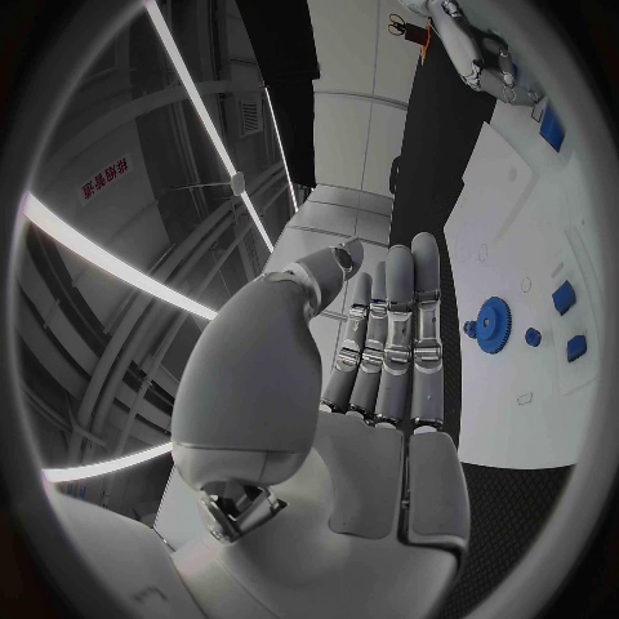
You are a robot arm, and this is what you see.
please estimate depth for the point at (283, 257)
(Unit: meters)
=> Close to 1.807 m.
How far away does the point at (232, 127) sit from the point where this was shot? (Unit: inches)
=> Its depth is about 105.3 in.
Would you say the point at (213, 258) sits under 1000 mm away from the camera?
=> no
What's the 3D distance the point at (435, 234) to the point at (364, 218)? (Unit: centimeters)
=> Around 178.1 cm.
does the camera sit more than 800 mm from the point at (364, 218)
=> yes
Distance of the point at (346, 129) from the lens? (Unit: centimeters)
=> I'd estimate 140.8 cm.
